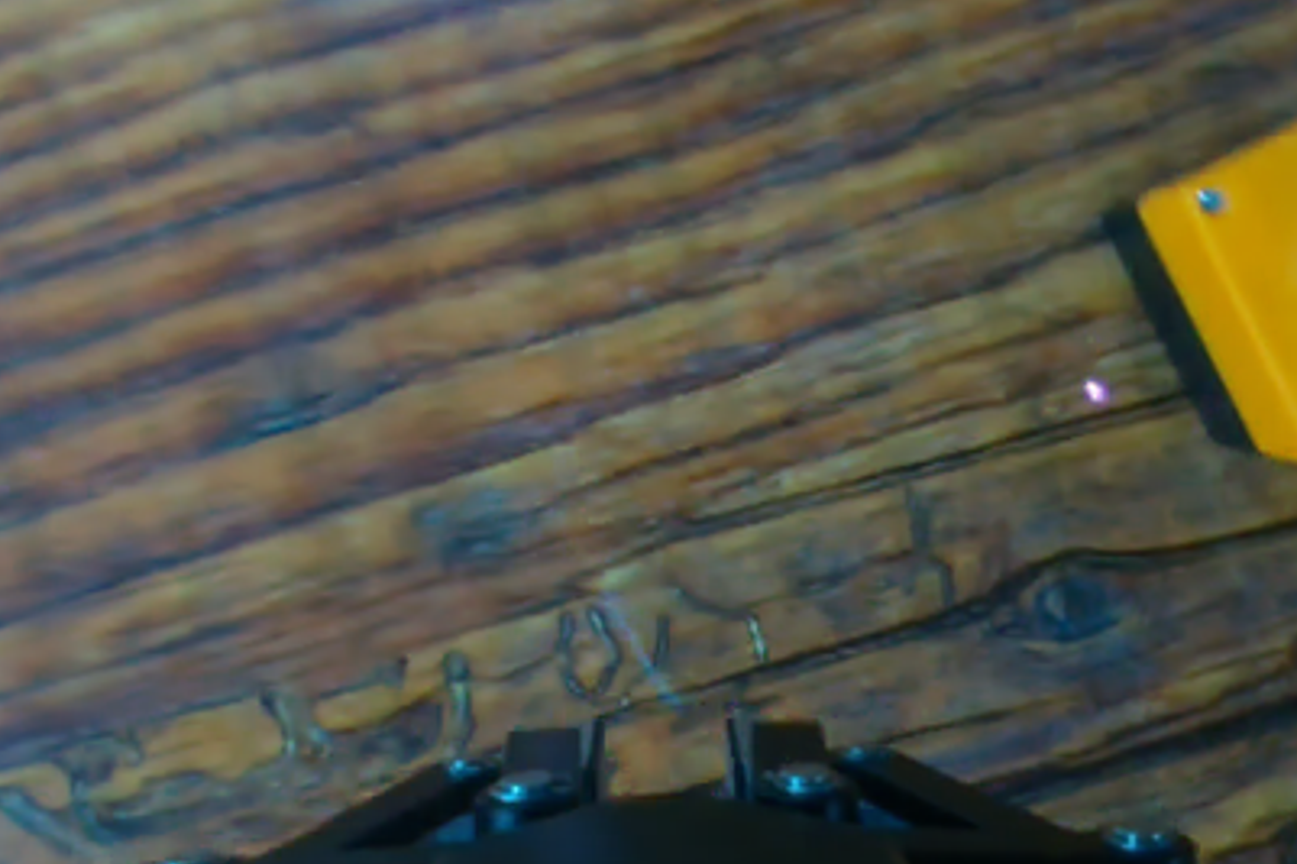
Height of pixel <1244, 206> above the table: 6.3cm
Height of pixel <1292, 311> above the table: 6.5cm
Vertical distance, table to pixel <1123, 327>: 0.0cm
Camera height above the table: 41.3cm
